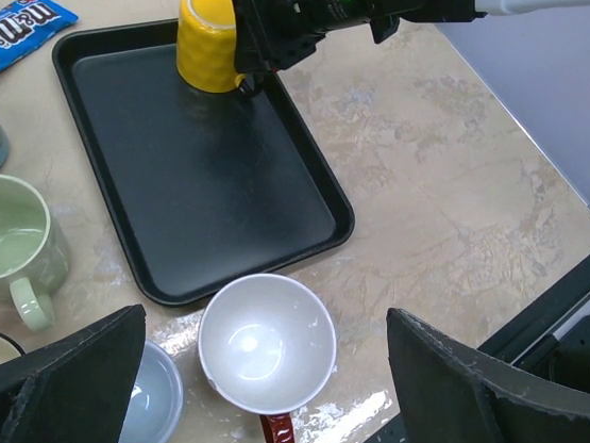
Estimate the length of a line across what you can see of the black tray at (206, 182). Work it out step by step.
True size ≈ 24.1 cm
Edges: (97, 181), (293, 105)
Size in pixels = √((293 - 97)² + (181 - 105)²) = 210 px
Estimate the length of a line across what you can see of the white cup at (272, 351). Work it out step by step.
True size ≈ 11.1 cm
Edges: (221, 290), (311, 397)
Size in pixels = √((311 - 221)² + (397 - 290)²) = 140 px
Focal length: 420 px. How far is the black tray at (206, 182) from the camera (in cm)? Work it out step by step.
Distance from the camera = focal length · true size / size in pixels = 420 · 24.1 / 210 = 48.2 cm
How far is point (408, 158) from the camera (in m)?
0.542
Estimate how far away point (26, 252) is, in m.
0.382
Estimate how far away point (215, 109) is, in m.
0.499
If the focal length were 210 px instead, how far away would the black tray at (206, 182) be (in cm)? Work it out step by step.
Distance from the camera = focal length · true size / size in pixels = 210 · 24.1 / 210 = 24.1 cm
